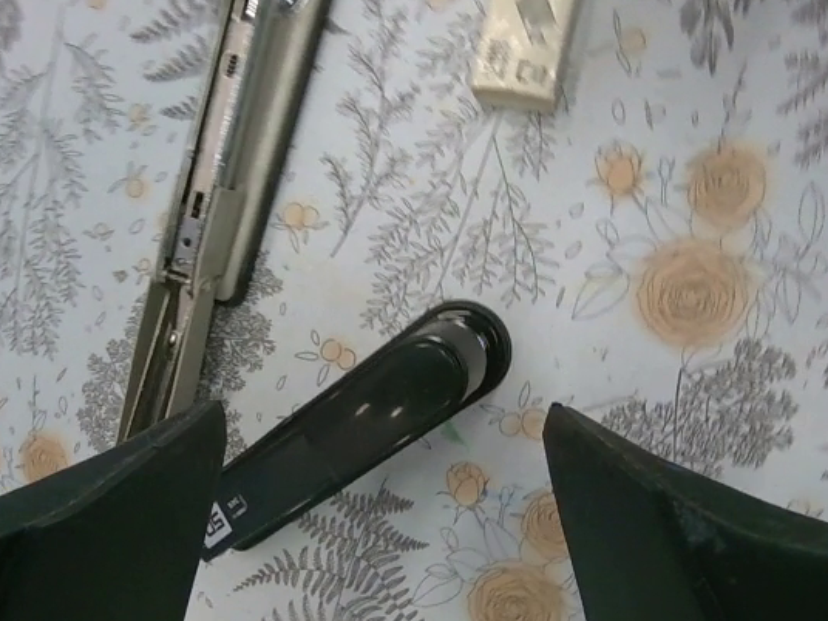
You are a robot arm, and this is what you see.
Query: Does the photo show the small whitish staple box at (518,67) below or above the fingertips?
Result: above
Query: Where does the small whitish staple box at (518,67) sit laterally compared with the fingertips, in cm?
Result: 4.7 centimetres right
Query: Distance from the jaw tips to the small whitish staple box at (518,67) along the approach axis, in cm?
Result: 13.6 centimetres
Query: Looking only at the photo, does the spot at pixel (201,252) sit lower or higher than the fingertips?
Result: higher
